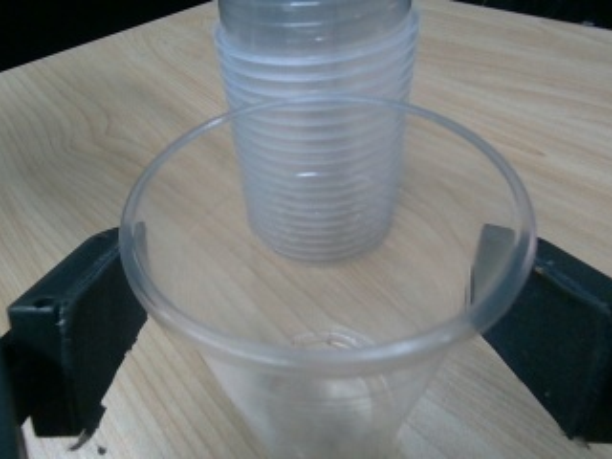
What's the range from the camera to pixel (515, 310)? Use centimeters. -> ~8.5 cm
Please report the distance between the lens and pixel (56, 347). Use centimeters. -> ~6.3 cm
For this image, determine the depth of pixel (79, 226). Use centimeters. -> ~20.8 cm
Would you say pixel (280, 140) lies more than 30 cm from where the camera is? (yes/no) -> no
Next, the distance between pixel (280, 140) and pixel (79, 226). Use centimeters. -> ~13.9 cm
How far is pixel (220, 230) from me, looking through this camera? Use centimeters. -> ~12.4 cm
